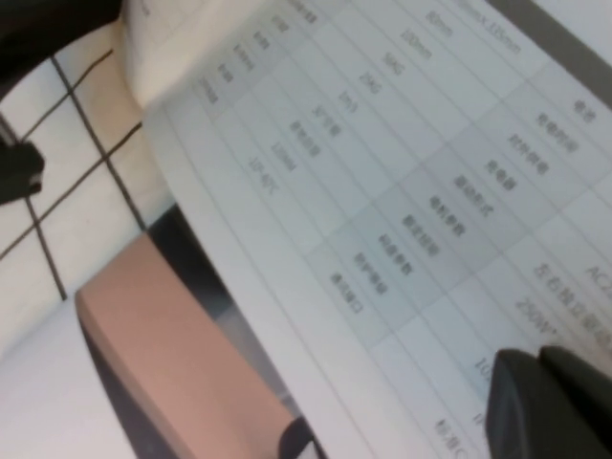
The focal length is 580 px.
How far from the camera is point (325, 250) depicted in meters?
0.159

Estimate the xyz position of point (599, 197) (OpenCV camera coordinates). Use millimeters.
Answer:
(68, -10, 134)

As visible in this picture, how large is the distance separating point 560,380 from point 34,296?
0.191 meters

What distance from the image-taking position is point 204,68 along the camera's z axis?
19.9 centimetres

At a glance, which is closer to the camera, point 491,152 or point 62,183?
point 491,152

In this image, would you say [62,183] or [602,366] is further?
[62,183]

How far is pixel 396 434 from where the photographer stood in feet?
0.453

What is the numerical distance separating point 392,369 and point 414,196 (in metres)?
0.045

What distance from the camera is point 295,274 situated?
0.161m

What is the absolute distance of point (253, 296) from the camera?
16.5cm

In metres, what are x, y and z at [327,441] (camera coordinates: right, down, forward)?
(0.006, 0.049, 0.145)

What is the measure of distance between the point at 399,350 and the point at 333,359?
0.058ft

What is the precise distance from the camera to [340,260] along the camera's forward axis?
0.512ft

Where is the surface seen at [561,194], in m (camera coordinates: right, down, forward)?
(0.061, -0.011, 0.138)

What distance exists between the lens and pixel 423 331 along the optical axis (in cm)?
14.2

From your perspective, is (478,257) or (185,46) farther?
(185,46)

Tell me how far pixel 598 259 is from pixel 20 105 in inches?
10.01

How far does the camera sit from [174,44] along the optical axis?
201 millimetres

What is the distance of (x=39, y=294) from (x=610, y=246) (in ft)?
0.637

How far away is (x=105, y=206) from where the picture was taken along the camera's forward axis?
0.223 meters

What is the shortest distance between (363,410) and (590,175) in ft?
0.254
